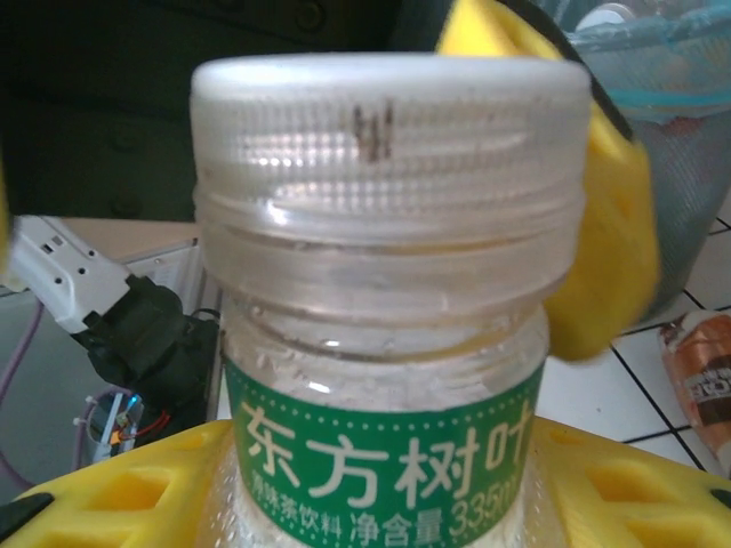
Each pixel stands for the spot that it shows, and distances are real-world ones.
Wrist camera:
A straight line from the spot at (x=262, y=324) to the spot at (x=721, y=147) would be 14.7 in long.
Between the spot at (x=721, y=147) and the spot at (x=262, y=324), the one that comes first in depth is the spot at (x=262, y=324).
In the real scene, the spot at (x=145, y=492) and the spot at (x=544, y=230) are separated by 2.7 in, point to point.
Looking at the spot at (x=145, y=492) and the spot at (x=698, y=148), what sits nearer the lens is the spot at (x=145, y=492).
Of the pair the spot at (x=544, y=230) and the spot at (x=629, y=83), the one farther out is the spot at (x=629, y=83).
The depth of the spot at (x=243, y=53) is 3.6 in.
